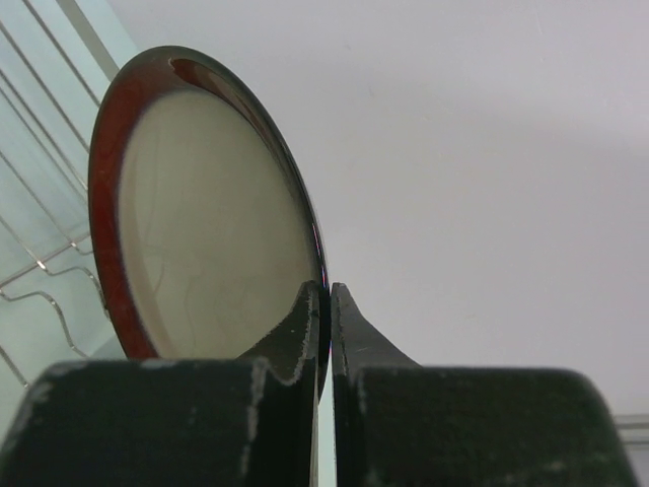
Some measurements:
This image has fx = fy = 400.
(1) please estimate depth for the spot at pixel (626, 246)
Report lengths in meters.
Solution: around 0.401 meters
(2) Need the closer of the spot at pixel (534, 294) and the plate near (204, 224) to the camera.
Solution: the plate near (204, 224)
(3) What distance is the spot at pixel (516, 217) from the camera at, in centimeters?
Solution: around 41.8 centimeters
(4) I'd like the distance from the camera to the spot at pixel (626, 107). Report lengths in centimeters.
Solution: around 33.8 centimeters
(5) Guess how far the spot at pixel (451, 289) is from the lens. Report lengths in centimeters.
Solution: around 49.1 centimeters
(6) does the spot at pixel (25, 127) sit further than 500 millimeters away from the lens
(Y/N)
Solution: N
